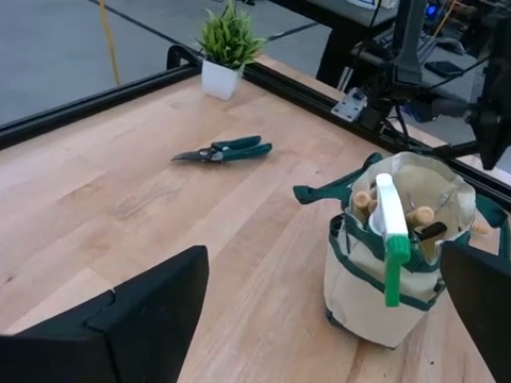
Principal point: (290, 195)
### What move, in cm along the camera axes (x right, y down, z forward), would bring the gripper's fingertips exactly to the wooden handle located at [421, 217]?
[11.6, 0.3, 22.2]

